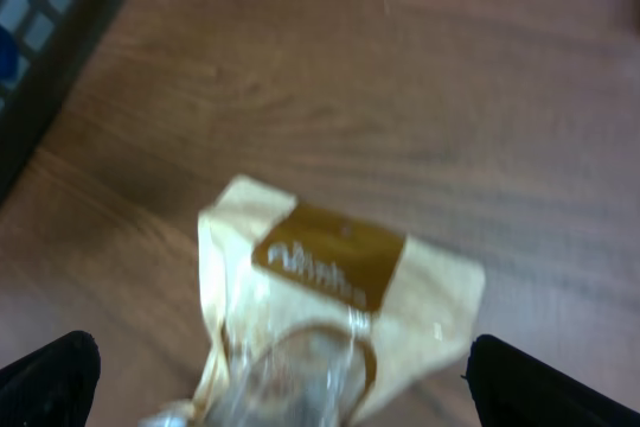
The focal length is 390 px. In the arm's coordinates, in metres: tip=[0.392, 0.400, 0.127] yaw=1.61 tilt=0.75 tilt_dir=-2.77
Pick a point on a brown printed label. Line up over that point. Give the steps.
Brown printed label: pixel (327, 250)
Spot straight below the gripper: (344, 336)
Offset right in the picture ≈ -0.009 m
Offset up in the picture ≈ 0.043 m
Picture right, in the arm's axes = (cos(yaw), sin(yaw)) = (cos(1.61), sin(1.61)) = (-0.039, 0.999)
Picture up, in the arm's axes = (-sin(yaw), cos(yaw)) = (-0.999, -0.039)
Move = offset right · picture right + offset up · picture up = -0.009 · (-0.039, 0.999) + 0.043 · (-0.999, -0.039) = (-0.043, -0.011) m
New position = tip + move = (0.392, 0.400) + (-0.043, -0.011) = (0.349, 0.389) m
Length of the move = √((-0.043)² + (-0.011)²) = 0.044 m
Lined up to begin with (within 0.02 m)? 0.044 ≥ 0.02, so no
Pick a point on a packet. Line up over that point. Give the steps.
Packet: pixel (340, 303)
Spot straight below the gripper: (344, 336)
Offset right in the picture ≈ -0.001 m
Offset up in the picture ≈ 0.016 m
Picture right, in the arm's axes = (cos(yaw), sin(yaw)) = (cos(1.61), sin(1.61)) = (-0.039, 0.999)
Picture up, in the arm's axes = (-sin(yaw), cos(yaw)) = (-0.999, -0.039)
Move = offset right · picture right + offset up · picture up = -0.001 · (-0.039, 0.999) + 0.016 · (-0.999, -0.039) = (-0.016, -0.002) m
New position = tip + move = (0.392, 0.400) + (-0.016, -0.002) = (0.376, 0.398) m
Length of the move = √((-0.016)² + (-0.002)²) = 0.016 m
Lined up to begin with (within 0.02 m)? 0.016 < 0.02, so yes
